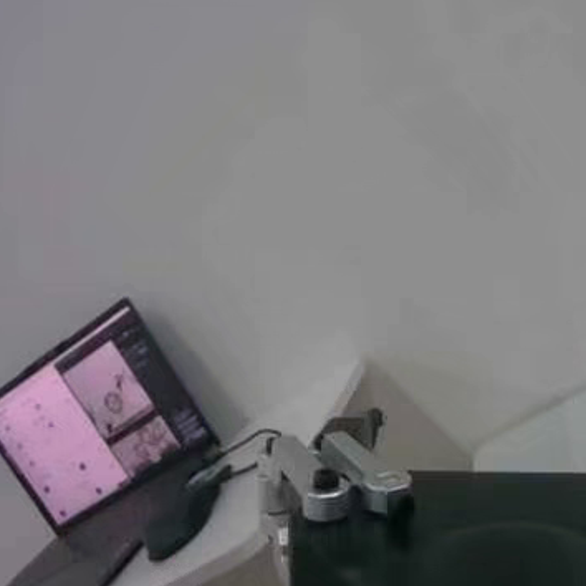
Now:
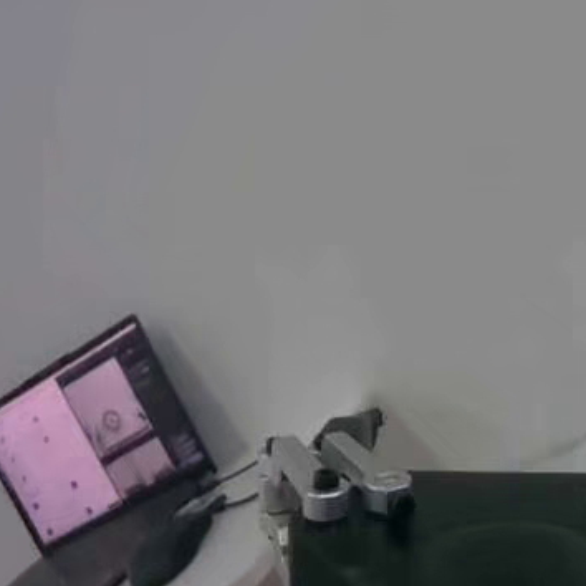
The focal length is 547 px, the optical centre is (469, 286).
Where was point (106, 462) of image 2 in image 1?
[112, 443]
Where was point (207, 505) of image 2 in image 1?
[214, 476]
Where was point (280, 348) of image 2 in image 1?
[273, 322]
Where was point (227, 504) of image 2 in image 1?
[233, 472]
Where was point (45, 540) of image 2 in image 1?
[58, 521]
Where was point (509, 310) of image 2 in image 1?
[495, 272]
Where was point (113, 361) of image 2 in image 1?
[110, 345]
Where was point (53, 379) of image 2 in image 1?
[52, 366]
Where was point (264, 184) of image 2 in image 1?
[245, 160]
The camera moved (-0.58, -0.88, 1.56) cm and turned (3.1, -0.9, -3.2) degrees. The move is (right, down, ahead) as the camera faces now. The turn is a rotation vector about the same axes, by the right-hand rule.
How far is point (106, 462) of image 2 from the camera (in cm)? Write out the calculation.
In image 1: (112, 443)
Lens distortion: small
Corrected for the turn = (112, 443) rotated by (-3.1, 0.9, 3.2) degrees = (109, 454)
Shift in y = 454 - 462 = -8 px, too small to triangulate
Depth by eye ≈ 78.8 cm
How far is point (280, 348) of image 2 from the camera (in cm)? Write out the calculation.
In image 1: (273, 322)
Lens distortion: small
Corrected for the turn = (273, 322) rotated by (-3.1, 0.9, 3.2) degrees = (279, 341)
Shift in y = 341 - 348 = -7 px, too small to triangulate
Depth by eye ≈ 75.4 cm
